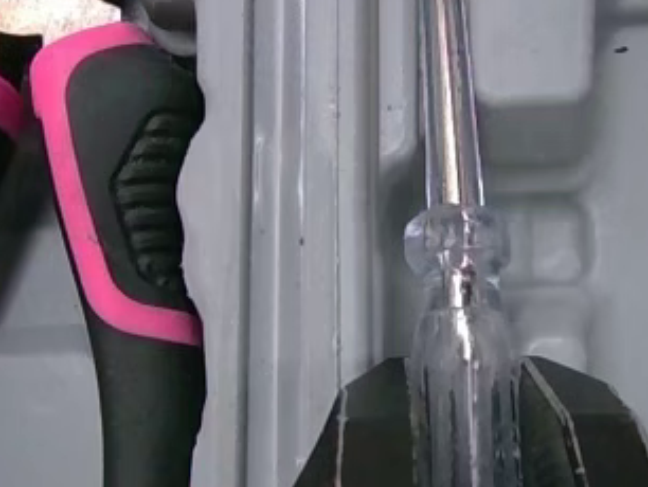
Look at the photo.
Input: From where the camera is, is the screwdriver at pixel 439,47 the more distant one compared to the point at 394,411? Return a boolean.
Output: true
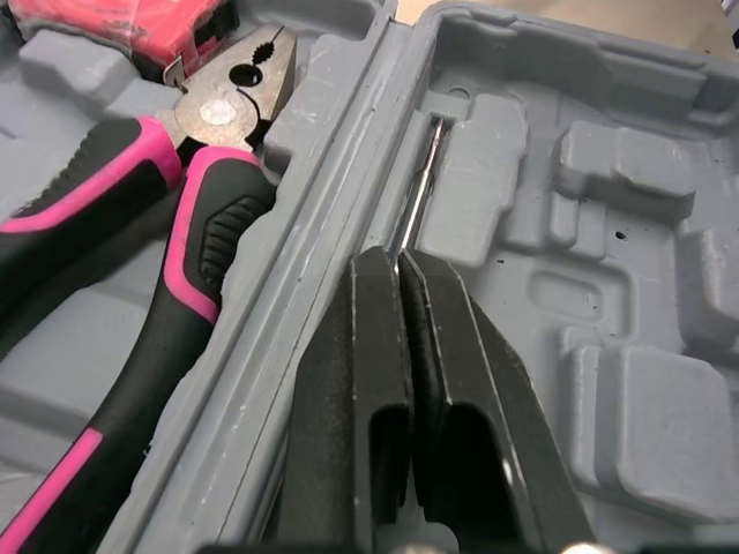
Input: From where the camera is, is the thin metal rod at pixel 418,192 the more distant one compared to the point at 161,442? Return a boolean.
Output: true
